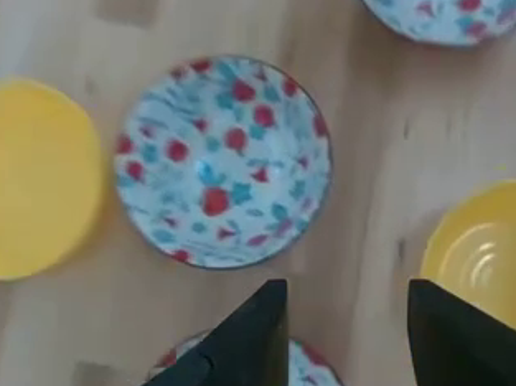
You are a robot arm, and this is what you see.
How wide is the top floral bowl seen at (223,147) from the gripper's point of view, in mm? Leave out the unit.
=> 119
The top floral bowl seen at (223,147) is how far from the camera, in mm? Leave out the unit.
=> 341
